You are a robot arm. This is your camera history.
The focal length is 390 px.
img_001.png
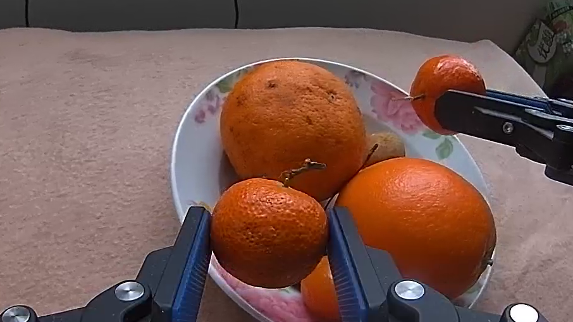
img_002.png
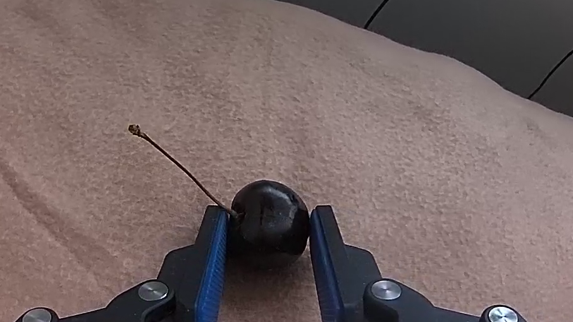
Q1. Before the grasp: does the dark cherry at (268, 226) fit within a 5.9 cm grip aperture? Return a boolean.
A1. true

